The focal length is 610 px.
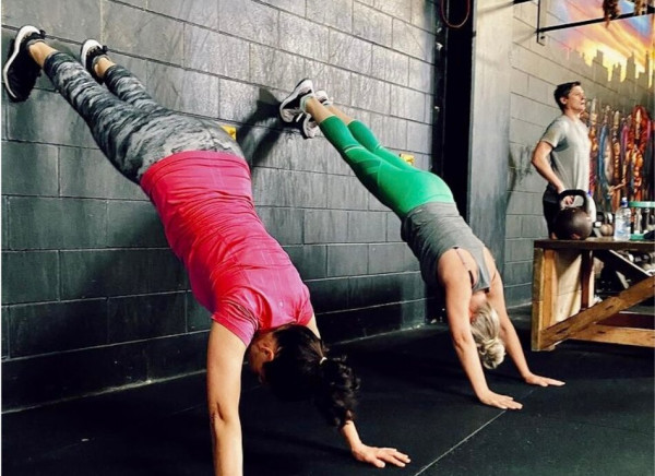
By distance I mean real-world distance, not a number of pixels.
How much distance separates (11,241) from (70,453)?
84cm

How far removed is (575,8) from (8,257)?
577 cm

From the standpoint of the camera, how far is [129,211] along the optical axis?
2.67 metres

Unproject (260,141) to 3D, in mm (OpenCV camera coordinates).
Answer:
(-351, -504, 3174)

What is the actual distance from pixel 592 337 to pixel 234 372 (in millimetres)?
2618

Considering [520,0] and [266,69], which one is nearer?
[266,69]

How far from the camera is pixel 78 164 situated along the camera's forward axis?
247cm

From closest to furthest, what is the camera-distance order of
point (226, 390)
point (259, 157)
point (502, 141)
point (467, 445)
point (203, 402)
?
point (226, 390) < point (467, 445) < point (203, 402) < point (259, 157) < point (502, 141)

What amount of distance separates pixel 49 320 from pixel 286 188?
1.40 m

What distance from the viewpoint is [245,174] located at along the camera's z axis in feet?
7.59

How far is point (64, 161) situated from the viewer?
2428mm

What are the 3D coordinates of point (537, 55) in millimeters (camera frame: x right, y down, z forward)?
(1887, -1642, 5457)

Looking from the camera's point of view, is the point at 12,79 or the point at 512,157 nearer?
the point at 12,79

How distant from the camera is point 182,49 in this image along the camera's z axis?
9.12 ft

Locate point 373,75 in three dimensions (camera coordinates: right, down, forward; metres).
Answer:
(0.29, -1.03, 3.85)

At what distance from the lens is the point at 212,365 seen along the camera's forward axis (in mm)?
1623

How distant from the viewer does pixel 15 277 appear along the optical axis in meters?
2.31

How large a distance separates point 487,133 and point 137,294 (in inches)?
117

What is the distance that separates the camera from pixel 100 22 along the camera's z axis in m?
2.48

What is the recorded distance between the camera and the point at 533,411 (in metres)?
2.48

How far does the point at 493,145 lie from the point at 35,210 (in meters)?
3.42

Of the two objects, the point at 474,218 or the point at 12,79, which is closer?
the point at 12,79

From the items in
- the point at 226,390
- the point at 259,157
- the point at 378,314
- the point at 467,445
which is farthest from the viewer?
the point at 378,314
